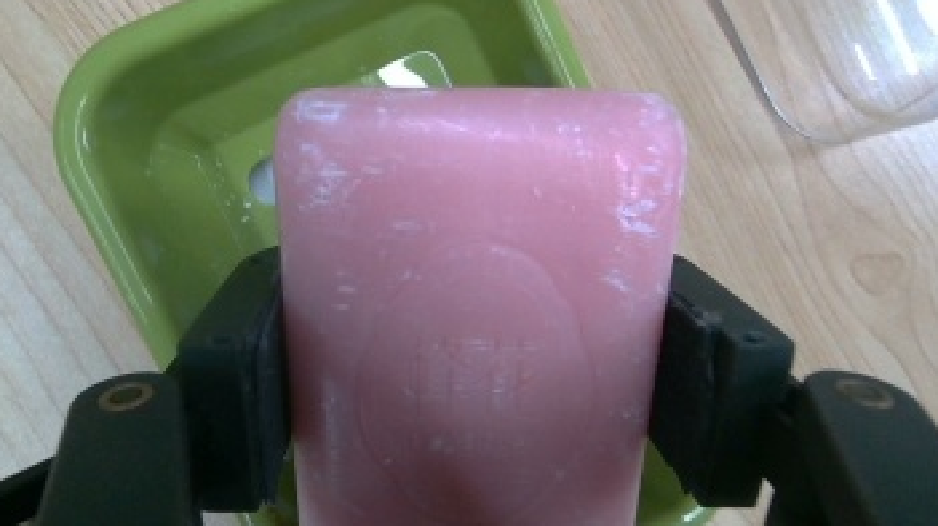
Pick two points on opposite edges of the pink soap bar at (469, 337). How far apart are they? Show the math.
Actual size ≈ 5.0 cm
Opposite edges: (287, 337), (658, 337)
Apparent size = 658 - 287 = 371 px
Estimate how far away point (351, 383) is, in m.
0.076
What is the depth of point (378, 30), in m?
0.118
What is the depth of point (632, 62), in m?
0.143
